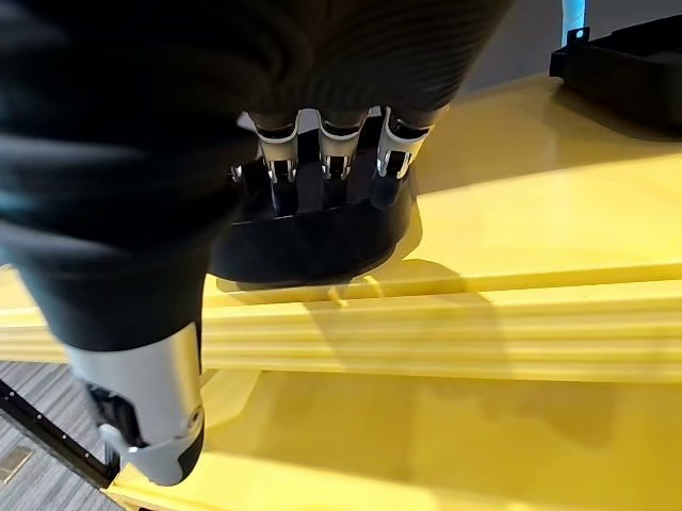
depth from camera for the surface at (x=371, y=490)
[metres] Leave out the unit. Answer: 0.393
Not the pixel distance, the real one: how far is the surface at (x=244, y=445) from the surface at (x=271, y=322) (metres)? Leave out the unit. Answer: 0.413
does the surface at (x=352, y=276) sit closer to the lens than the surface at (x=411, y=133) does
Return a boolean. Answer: False
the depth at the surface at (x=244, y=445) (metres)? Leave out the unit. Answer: 0.502
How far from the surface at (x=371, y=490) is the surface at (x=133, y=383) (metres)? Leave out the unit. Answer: 0.409
